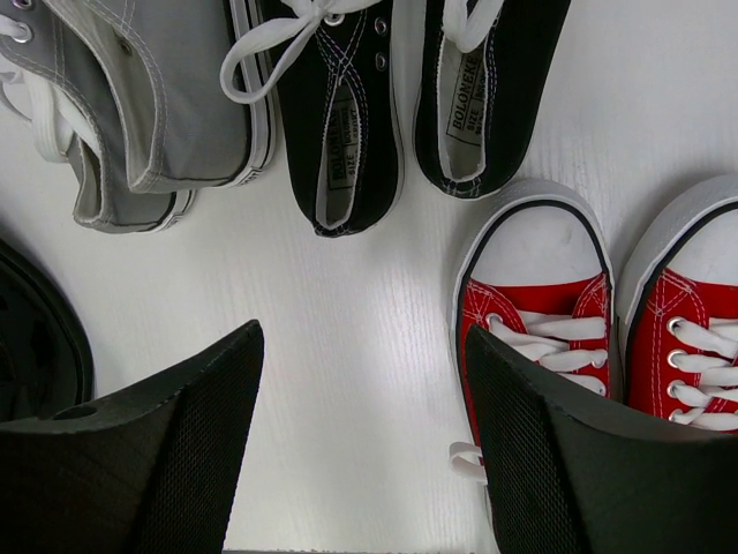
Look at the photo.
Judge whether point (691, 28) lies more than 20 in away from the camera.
No
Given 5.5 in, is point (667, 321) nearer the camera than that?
No
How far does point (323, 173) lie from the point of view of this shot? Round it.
9 in
